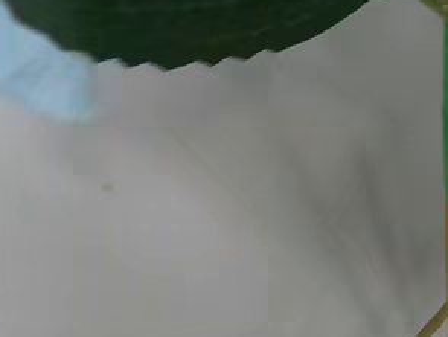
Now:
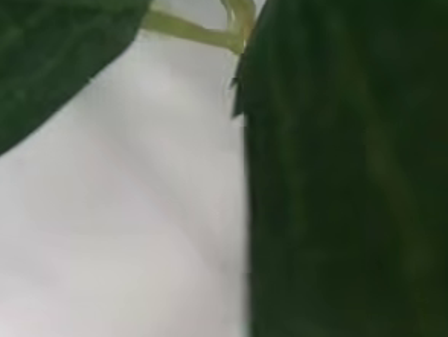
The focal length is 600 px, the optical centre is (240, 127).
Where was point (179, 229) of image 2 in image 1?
[287, 155]
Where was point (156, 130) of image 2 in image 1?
[282, 72]
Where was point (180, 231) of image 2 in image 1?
[288, 157]
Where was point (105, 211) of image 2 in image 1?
[231, 135]
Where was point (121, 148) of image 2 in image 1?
[252, 84]
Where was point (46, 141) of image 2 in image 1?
[194, 71]
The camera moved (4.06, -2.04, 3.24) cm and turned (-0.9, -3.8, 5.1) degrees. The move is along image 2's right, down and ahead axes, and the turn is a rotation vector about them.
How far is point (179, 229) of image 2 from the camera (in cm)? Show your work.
Match in image 1: (287, 155)
Lens distortion: small
With the camera's turn undone = (287, 155) rotated by (0.9, 3.8, -5.1) degrees = (329, 140)
Disparity in x = 329 - 179 = 150 px
Pixels from centre = 329 - 240 = 89 px
Depth = (focal length · move right - pixels from centre · move ahead) / disparity = (600 · 4.06 - 89 · 3.24) / 150 = (2436 - 288.36) / 150 = 2147.64 / 150 = 14.3 cm
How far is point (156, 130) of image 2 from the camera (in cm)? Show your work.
Match in image 1: (282, 72)
Lens distortion: small
With the camera's turn undone = (282, 72) rotated by (0.9, 3.8, -5.1) degrees = (317, 57)
Disparity in x = 317 - 156 = 161 px
Pixels from centre = 317 - 240 = 77 px
Depth = (focal length · move right - pixels from centre · move ahead) / disparity = (600 · 4.06 - 77 · 3.24) / 161 = (2436 - 249.48) / 161 = 2186.52 / 161 = 13.6 cm
